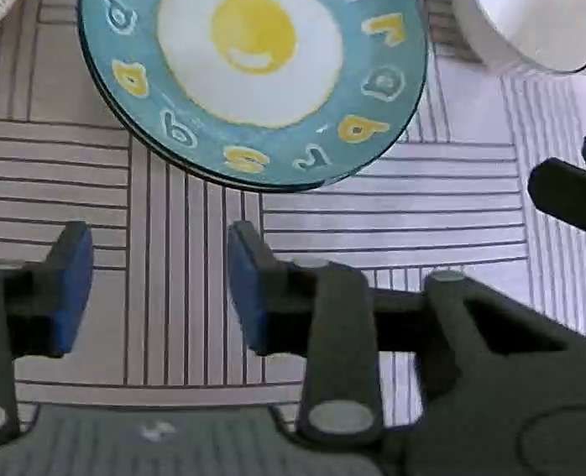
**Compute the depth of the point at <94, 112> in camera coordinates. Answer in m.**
0.323 m

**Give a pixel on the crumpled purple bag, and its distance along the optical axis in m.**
Not in view

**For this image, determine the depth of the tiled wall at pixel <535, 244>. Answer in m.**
Not in view

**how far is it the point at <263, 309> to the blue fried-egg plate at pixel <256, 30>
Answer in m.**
0.273 m

